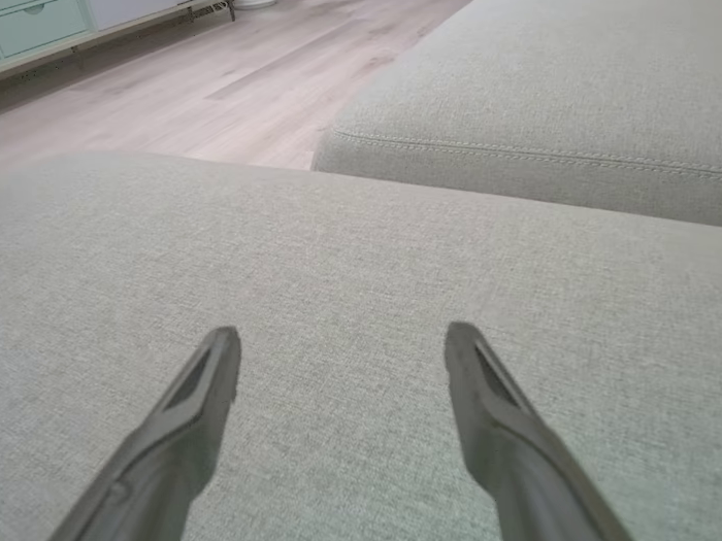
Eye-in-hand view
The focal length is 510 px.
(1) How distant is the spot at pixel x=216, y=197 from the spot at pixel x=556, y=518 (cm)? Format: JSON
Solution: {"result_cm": 32.4}
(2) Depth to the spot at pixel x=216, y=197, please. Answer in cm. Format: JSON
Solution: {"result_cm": 35.2}
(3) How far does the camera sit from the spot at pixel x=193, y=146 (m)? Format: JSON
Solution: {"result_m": 1.453}
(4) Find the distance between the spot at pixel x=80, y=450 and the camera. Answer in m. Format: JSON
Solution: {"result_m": 0.176}
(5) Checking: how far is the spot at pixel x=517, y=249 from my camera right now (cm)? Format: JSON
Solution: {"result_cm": 26.6}
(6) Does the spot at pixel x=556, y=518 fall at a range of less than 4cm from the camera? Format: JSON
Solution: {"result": false}
